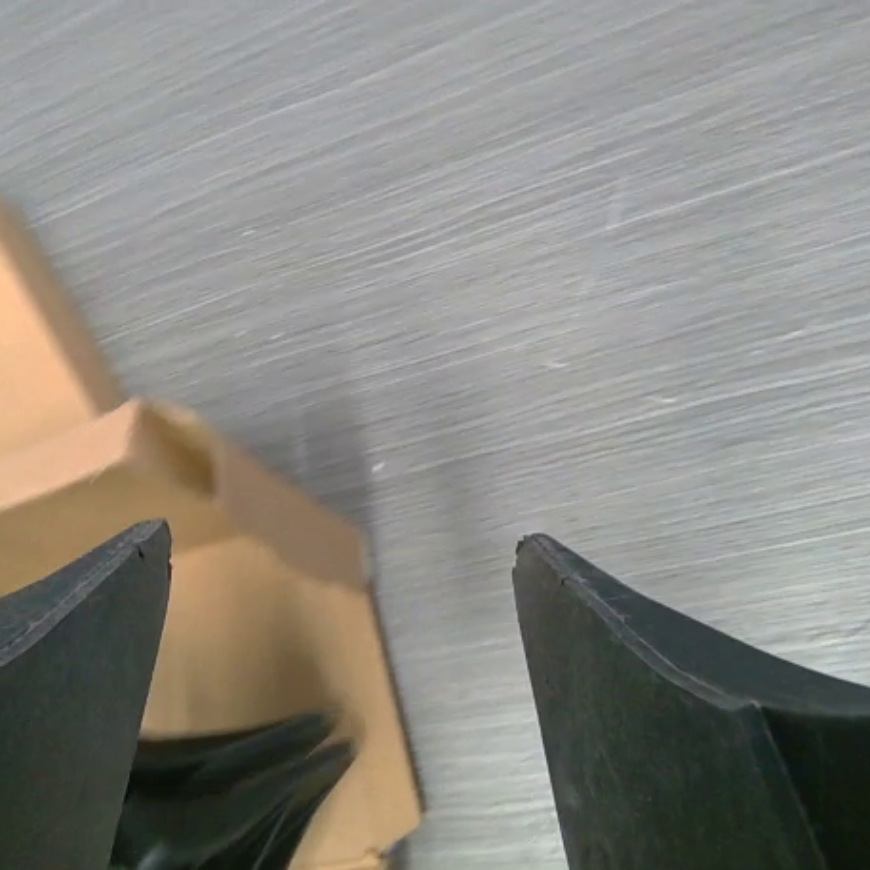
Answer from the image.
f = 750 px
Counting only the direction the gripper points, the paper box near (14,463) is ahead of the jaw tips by 0.082 m.
